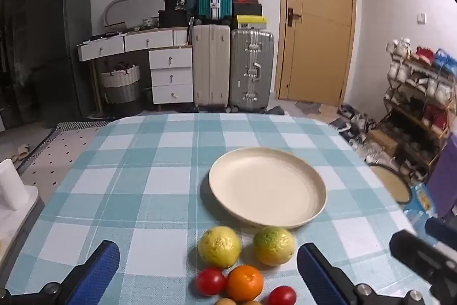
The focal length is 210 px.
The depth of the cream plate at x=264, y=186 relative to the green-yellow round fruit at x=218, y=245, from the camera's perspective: farther.
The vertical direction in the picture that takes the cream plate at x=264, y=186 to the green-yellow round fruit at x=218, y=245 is down.
